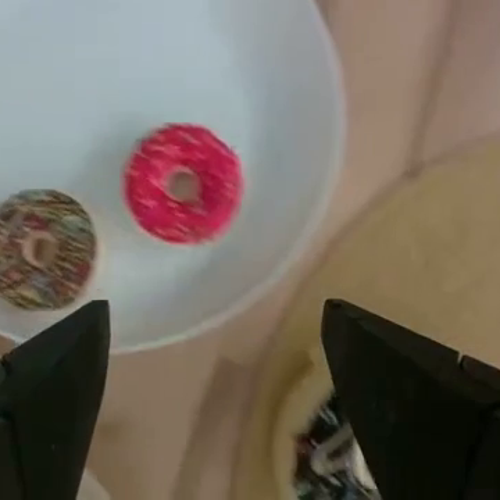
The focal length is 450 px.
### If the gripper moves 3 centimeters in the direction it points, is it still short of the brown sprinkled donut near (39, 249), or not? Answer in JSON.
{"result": true}

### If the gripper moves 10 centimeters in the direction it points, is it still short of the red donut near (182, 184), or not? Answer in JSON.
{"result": false}

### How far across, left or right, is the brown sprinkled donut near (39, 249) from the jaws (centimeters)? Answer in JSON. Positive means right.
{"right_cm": -6.7}

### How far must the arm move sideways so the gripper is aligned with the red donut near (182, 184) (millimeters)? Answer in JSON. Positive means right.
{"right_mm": -12}

